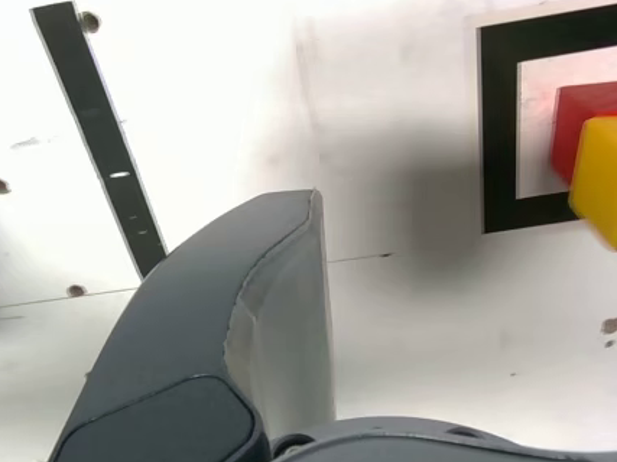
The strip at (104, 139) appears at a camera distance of 27cm.
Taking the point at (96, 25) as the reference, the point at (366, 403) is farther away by 11cm.
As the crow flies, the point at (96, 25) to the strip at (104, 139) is 5cm.
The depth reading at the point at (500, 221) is 30cm.
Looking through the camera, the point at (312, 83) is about 26cm away.
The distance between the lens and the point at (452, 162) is 28cm.
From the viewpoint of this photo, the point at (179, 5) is 24cm away.
